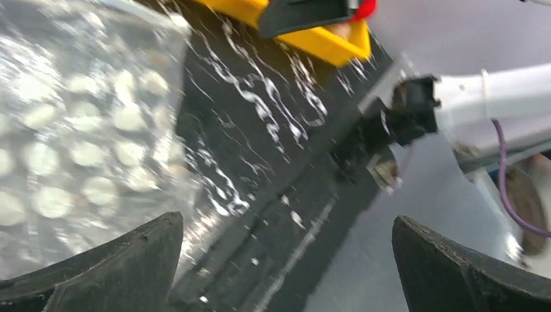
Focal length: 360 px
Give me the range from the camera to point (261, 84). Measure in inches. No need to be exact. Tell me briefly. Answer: Point (261, 84) appears at a camera distance of 21 inches.
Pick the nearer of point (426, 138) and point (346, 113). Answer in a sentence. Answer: Comparing point (426, 138) and point (346, 113), the smaller distance from the camera belongs to point (346, 113).
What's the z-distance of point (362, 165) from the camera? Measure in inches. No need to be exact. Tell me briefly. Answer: The range from the camera to point (362, 165) is 24 inches.
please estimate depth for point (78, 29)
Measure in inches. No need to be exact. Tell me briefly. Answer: The scene depth at point (78, 29) is 15 inches.
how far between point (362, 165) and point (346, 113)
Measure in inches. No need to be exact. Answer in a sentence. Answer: Point (346, 113) lies at a distance from point (362, 165) of about 4 inches.
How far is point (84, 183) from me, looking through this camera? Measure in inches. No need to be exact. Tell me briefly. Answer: Looking through the camera, point (84, 183) is about 14 inches away.
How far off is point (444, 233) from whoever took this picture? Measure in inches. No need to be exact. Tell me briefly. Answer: The scene depth at point (444, 233) is 28 inches.
